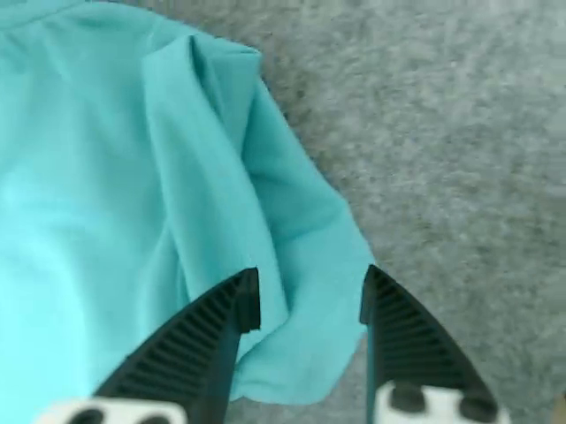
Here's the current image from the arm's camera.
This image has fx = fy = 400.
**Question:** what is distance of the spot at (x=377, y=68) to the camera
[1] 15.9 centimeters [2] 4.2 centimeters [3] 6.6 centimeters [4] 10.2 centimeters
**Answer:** [1] 15.9 centimeters

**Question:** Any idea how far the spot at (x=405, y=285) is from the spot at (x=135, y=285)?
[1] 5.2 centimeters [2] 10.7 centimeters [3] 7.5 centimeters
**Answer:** [2] 10.7 centimeters

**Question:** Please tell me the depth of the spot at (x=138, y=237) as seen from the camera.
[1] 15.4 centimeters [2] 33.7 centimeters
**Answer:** [1] 15.4 centimeters

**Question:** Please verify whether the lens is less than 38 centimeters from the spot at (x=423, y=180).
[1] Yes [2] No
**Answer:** [1] Yes

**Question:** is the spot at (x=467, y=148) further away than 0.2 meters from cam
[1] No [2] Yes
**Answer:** [1] No

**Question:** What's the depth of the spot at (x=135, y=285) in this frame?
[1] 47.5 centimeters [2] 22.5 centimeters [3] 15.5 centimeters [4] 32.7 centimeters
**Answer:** [3] 15.5 centimeters

